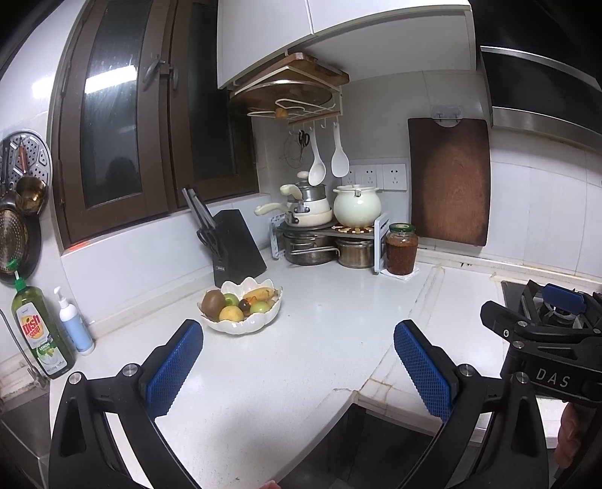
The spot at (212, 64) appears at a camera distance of 62.3 centimeters.
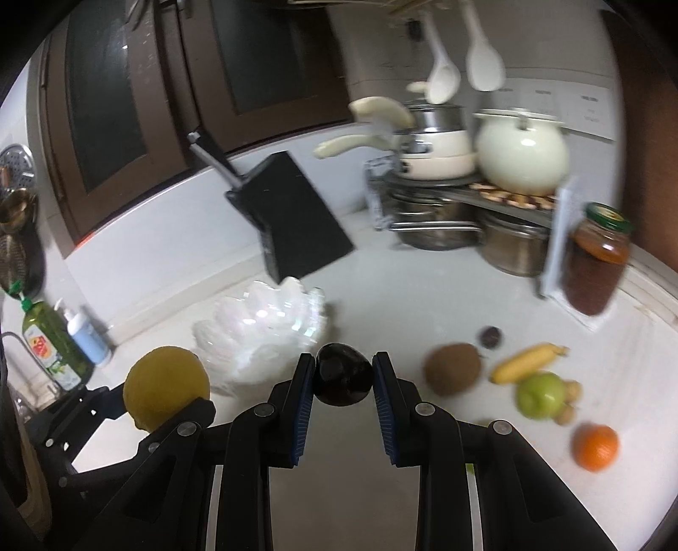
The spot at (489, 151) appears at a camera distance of 30.2 centimeters.
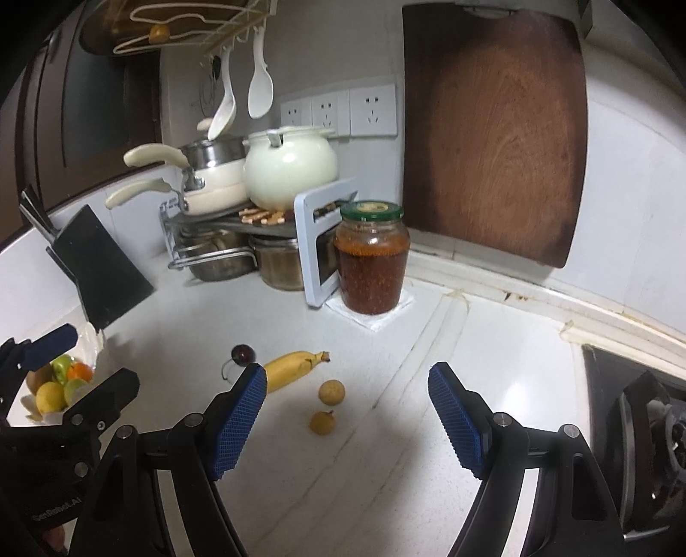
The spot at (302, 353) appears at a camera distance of 27.7 centimeters.
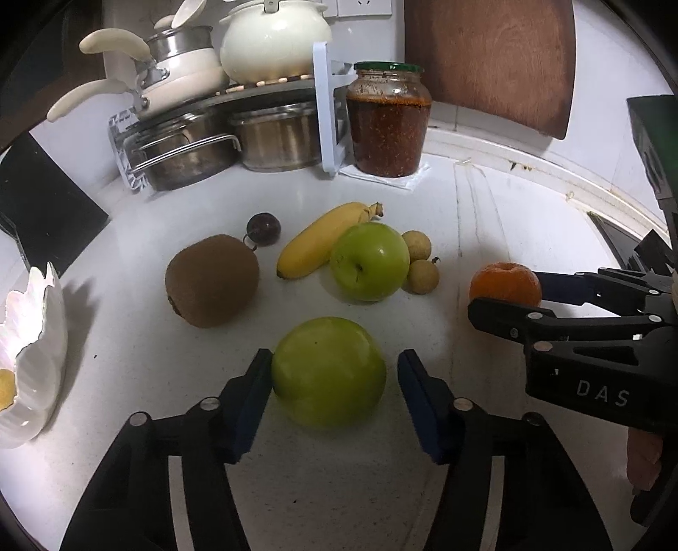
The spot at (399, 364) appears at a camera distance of 11.2 centimeters.
